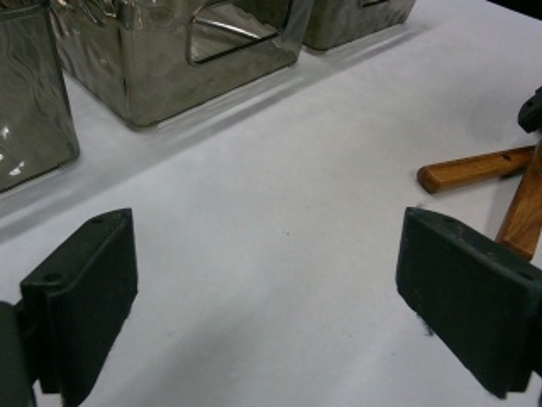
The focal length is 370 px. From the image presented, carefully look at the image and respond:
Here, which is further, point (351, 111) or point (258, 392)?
point (351, 111)

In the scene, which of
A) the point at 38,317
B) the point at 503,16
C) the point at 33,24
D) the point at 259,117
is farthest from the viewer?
the point at 503,16

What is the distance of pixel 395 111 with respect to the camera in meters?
0.268

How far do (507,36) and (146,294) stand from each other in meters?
0.453

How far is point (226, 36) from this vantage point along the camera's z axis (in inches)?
11.57

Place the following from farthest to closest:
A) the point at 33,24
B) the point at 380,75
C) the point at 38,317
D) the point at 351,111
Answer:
the point at 380,75 > the point at 351,111 > the point at 33,24 > the point at 38,317

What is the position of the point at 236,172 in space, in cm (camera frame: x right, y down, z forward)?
(-1.9, -1.7, 19.7)

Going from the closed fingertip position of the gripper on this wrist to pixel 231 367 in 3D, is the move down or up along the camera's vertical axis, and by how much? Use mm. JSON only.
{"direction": "down", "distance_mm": 51}

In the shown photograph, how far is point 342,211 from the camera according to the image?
19.3cm

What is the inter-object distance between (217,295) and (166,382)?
1.46 inches

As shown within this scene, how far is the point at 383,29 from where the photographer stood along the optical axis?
0.359m

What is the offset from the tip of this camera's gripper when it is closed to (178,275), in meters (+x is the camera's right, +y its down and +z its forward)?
(-0.038, 0.022, 0.036)

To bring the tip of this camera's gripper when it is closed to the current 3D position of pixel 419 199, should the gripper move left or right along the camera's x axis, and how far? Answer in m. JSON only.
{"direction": "right", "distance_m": 0.082}

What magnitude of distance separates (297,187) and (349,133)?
6.6cm

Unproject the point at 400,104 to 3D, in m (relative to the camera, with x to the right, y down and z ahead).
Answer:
(0.093, -0.072, 0.275)

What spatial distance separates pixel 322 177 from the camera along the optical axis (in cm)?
20.7

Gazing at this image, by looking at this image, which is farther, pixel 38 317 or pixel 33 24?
pixel 33 24

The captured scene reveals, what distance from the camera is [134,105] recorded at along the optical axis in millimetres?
190

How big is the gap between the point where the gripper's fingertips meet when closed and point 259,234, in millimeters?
59

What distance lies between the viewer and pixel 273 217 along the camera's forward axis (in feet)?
0.593

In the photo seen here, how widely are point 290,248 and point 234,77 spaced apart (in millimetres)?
124

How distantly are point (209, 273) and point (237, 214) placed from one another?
0.117 ft

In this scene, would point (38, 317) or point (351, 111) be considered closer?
point (38, 317)

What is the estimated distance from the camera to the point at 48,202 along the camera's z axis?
0.160 meters

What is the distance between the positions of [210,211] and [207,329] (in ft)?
0.192

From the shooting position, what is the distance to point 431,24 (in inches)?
15.54

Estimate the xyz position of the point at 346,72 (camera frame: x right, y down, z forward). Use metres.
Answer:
(0.058, -0.103, 0.293)
